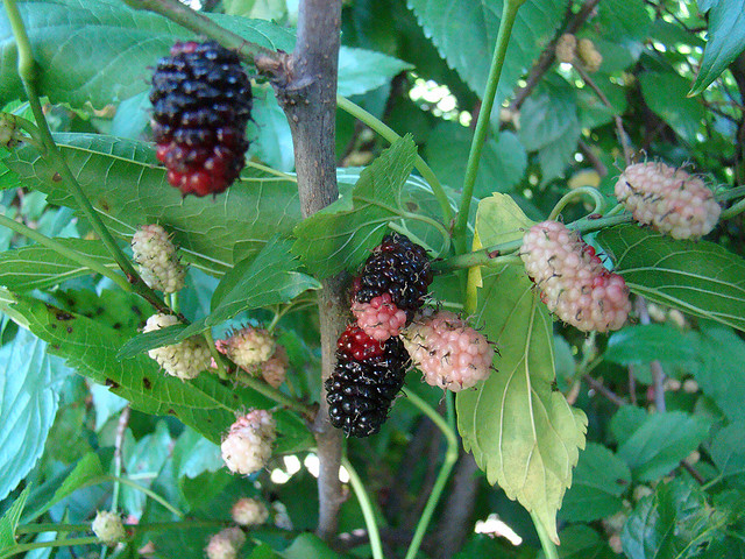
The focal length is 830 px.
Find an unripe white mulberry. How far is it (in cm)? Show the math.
Pixel: (574, 278)
Endpoints: (529, 231), (619, 327)
Span in pixels = sqrt((619 - 529)**2 + (327 - 231)**2) = 132 px
True span ~ 2.0 cm
Depth = focal length * true span / span in pixels = 830 * 2.0 / 132 = 12.6 cm
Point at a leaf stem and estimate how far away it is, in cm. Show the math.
Pixel: (391, 140)
Endpoints: (340, 96), (452, 218)
Span in pixels = sqrt((452 - 340)**2 + (218 - 96)**2) = 166 px
True span ~ 3.1 cm
Depth = focal length * true span / span in pixels = 830 * 3.1 / 166 = 15.5 cm
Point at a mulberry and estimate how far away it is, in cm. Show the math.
Pixel: (200, 117)
Endpoints: (199, 43), (203, 195)
Span in pixels = sqrt((203 - 199)**2 + (195 - 43)**2) = 152 px
True span ~ 2.1 cm
Depth = focal length * true span / span in pixels = 830 * 2.1 / 152 = 11.5 cm
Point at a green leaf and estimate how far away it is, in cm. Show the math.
Pixel: (519, 383)
Endpoints: (496, 195), (554, 539)
Span in pixels = sqrt((554 - 496)**2 + (539 - 195)**2) = 349 px
True span ~ 6.5 cm
Depth = focal length * true span / span in pixels = 830 * 6.5 / 349 = 15.5 cm
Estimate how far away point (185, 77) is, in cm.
11.8
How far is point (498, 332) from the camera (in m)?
0.157
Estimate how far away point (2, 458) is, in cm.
20.1
